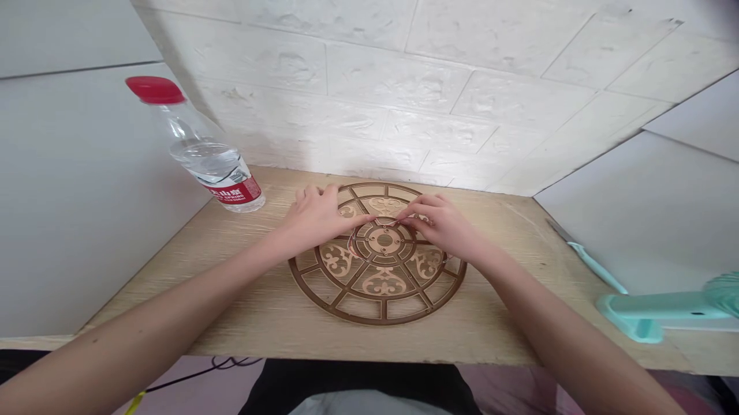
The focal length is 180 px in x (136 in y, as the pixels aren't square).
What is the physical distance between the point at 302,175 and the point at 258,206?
0.146m

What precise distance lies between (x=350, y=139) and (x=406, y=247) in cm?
28.4

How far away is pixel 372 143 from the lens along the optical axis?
362 millimetres

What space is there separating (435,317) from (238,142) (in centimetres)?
53.2

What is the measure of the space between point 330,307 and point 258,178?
357mm

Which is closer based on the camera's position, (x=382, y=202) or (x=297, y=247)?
(x=297, y=247)

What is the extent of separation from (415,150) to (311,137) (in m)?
0.208

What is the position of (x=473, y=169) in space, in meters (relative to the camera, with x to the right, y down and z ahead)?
(0.228, -0.114, 0.416)

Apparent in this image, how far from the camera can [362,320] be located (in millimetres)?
214

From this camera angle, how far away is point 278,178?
40.6 centimetres

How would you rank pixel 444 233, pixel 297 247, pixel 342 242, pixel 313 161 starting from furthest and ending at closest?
pixel 313 161, pixel 342 242, pixel 444 233, pixel 297 247

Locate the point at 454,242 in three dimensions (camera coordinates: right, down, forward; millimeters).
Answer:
(96, 54, 215)

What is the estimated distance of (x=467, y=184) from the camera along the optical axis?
1.499 ft

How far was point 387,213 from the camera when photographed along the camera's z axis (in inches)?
11.47

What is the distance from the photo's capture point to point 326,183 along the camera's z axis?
1.319 feet

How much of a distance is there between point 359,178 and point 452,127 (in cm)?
23.2

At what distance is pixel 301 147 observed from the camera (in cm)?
37.3

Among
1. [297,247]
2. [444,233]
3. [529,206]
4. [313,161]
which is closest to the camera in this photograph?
[297,247]

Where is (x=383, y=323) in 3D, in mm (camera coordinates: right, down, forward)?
(12, 183, 217)

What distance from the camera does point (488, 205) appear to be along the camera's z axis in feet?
1.398

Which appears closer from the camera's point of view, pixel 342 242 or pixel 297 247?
pixel 297 247

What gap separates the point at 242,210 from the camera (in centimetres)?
31.7
